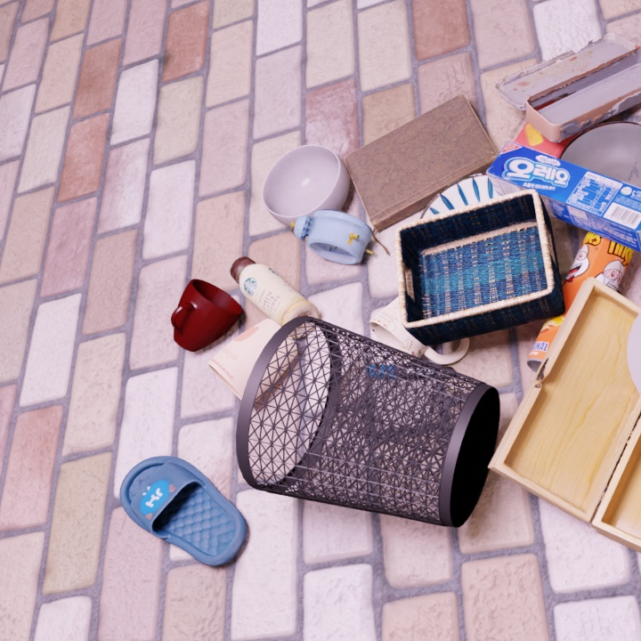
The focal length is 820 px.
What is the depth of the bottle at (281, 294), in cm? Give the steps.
Edge pixels: (245, 256), (318, 318)
Physical size across the line of sight ≈ 13.8 cm
Size in the image = √((318 − 245)² + (318 − 256)²) = 96 px
Distance = focal length × physical size / size in the image = 820 × 13.8 / 96 = 117.9 cm
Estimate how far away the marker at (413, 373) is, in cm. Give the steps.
Edge pixels: (366, 369), (449, 373)
Physical size across the line of sight ≈ 10.9 cm
Size in the image = √((449 − 366)² + (373 − 369)²) = 83 px
Distance = focal length × physical size / size in the image = 820 × 10.9 / 83 = 107.7 cm
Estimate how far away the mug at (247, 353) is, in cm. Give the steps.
Edge pixels: (269, 319), (230, 391)
Physical size across the line of sight ≈ 11.4 cm
Size in the image = √((269 − 230)² + (391 − 319)²) = 82 px
Distance = focal length × physical size / size in the image = 820 × 11.4 / 82 = 114.0 cm
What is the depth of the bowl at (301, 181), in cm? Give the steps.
Edge pixels: (263, 186), (350, 186)
Physical size across the line of sight ≈ 13.2 cm
Size in the image = 350 − 263 = 87 px
Distance = focal length × physical size / size in the image = 820 × 13.2 / 87 = 124.4 cm
